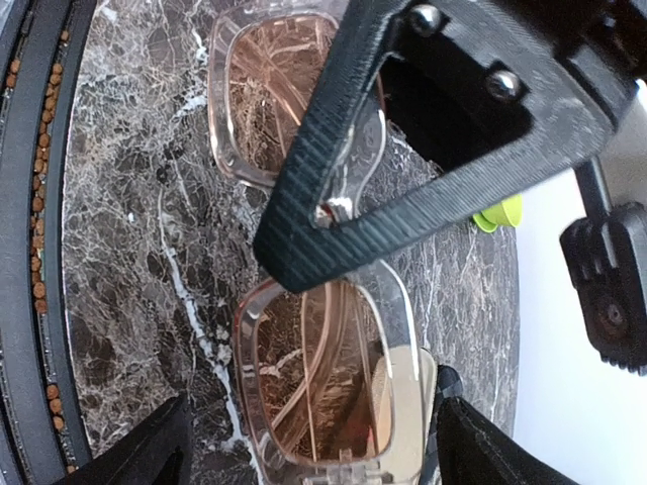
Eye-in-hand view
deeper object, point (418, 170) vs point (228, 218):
point (418, 170)
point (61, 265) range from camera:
154 mm
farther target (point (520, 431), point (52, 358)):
point (520, 431)
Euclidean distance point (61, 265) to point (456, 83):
196 mm
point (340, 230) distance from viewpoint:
70 mm
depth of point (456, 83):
68 mm
